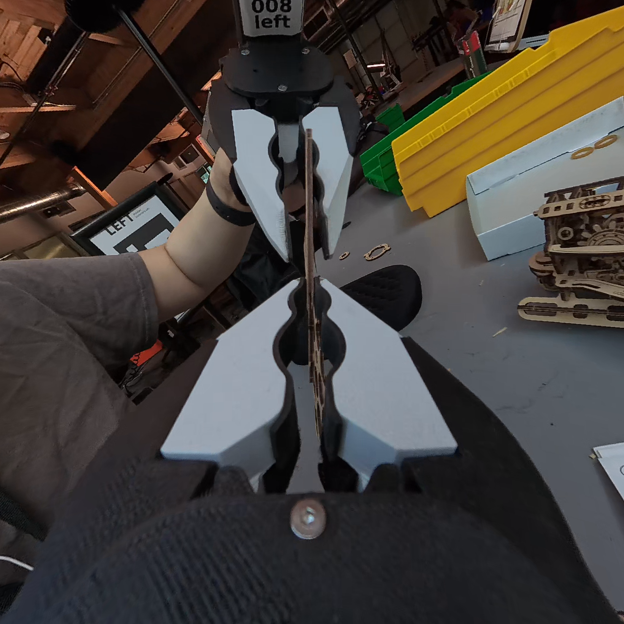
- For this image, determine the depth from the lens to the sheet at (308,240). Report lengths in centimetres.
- Roughly 13.3 cm
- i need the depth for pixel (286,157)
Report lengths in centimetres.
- Roughly 21.6 cm
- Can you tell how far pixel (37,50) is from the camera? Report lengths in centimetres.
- Roughly 347.4 cm
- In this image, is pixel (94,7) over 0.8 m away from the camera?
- Yes
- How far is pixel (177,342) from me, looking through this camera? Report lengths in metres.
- Roughly 2.885 m
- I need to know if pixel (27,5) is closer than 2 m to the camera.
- No
